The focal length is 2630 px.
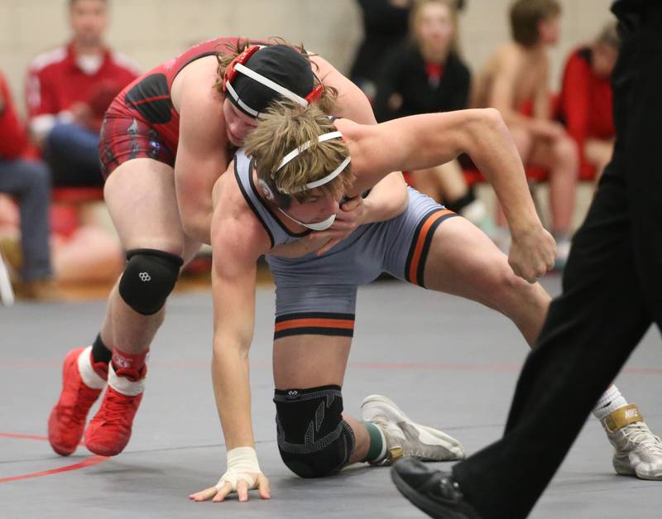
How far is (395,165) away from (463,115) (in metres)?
0.18

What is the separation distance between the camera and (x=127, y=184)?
6660 mm

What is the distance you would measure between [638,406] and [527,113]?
28.1 ft

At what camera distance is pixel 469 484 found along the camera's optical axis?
448 cm

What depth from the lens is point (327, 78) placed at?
6.15 m

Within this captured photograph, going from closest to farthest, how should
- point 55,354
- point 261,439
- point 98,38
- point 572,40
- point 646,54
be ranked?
point 646,54, point 261,439, point 55,354, point 98,38, point 572,40

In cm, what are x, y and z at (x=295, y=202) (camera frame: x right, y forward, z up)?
(-7, 531, 12)

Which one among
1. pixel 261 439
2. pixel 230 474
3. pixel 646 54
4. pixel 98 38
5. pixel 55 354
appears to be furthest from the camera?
pixel 98 38

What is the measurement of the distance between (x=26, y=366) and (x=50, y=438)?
3001mm

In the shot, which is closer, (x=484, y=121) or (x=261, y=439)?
(x=484, y=121)

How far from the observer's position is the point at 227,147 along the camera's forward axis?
245 inches

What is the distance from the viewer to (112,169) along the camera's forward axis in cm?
695

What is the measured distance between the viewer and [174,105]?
22.1ft

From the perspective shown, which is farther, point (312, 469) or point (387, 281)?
point (387, 281)

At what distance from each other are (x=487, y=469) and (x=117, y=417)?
2.10 meters

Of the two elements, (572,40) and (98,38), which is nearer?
(98,38)

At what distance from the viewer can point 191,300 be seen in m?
14.1

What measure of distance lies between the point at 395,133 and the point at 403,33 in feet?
39.5

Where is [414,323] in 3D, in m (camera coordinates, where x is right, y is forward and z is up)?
(0.38, 11.97, -0.29)

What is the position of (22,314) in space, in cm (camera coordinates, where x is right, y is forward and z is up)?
(-152, 1294, -27)

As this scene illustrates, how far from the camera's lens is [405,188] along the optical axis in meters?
6.17

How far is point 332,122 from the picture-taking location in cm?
554

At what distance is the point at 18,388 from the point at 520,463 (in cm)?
443
